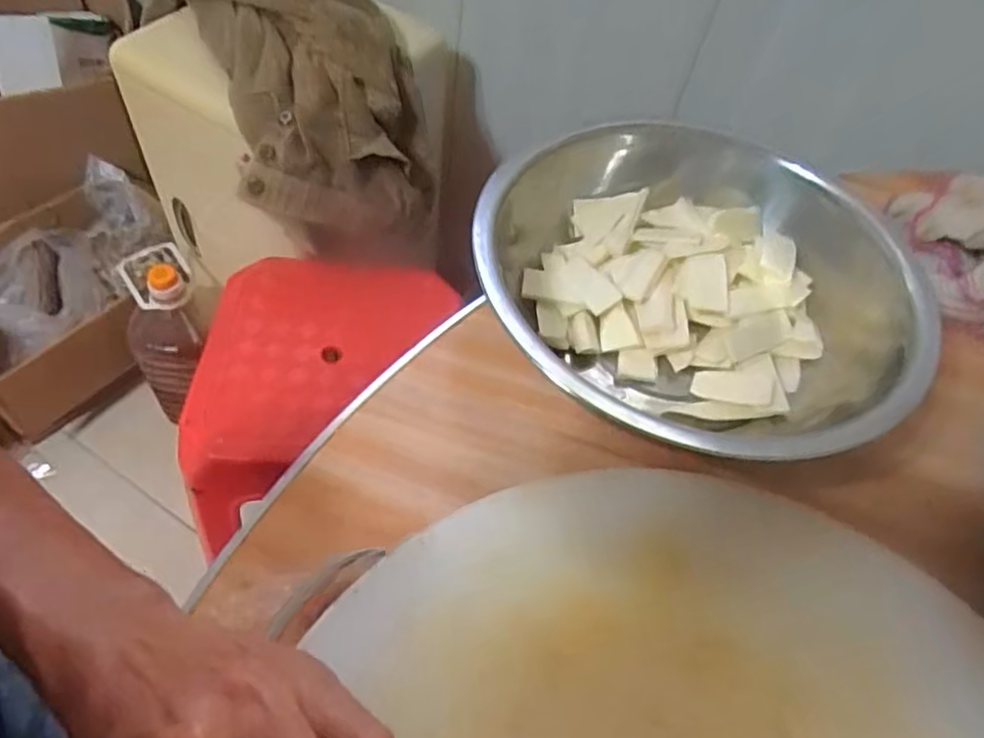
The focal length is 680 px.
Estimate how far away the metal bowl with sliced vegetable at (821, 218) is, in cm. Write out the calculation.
Endpoints: (479, 194), (930, 388)
Actual size ≈ 31.9 cm
Apparent size = sqrt((930 - 479)^2 + (388 - 194)^2) = 491 px
Distance from the camera = focal length * actual size / apparent size = 680 * 31.9 / 491 = 44.2 cm
